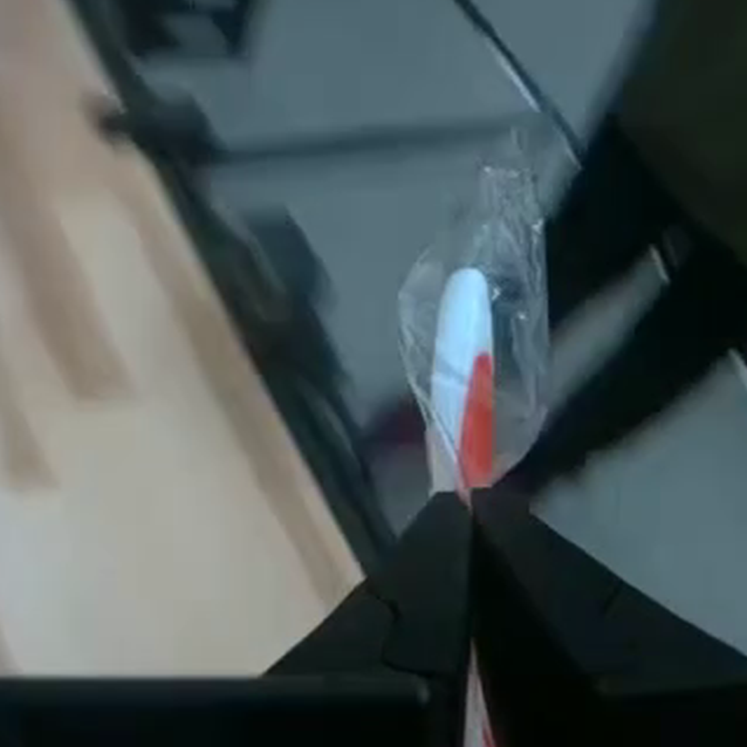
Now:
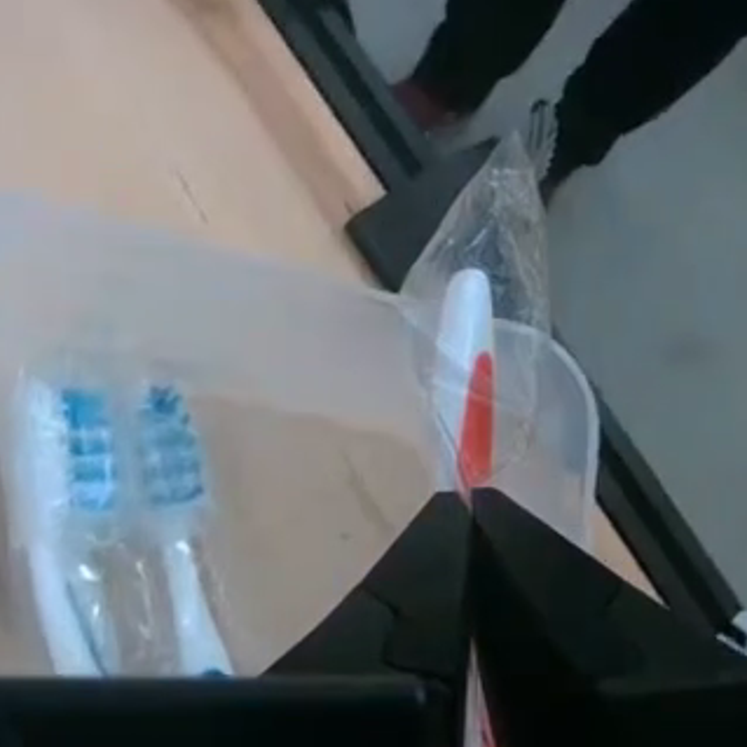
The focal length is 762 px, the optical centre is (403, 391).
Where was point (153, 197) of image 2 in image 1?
[239, 640]
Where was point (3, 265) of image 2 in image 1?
hidden
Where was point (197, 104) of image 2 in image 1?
[277, 566]
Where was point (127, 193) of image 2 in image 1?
[221, 636]
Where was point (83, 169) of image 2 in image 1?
[193, 617]
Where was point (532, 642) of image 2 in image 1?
on the gripper
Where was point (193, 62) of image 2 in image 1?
[277, 533]
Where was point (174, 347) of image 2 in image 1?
out of view
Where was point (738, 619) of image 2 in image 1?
out of view
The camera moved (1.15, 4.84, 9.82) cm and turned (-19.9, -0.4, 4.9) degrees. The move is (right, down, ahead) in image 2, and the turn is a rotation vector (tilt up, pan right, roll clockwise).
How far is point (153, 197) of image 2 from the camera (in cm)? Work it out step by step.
In image 1: (239, 640)
Lens distortion: small
Without the rotation = (239, 640) rotated by (19.9, 0.4, -4.9) degrees = (263, 379)
Parallax in y = 379 - 197 = 182 px
Pixels from centre = 379 - 391 = -12 px
Depth = (focal length * move down - pixels from centre * move ahead) / parallax = (762 * 4.84 - (-12) * 9.82) / 182 = (3688.08 - (-117.84)) / 182 = 3805.92 / 182 = 20.9 cm
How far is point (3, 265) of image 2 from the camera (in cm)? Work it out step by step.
In image 1: hidden, so can't triangulate
Depth ≈ 19.0 cm
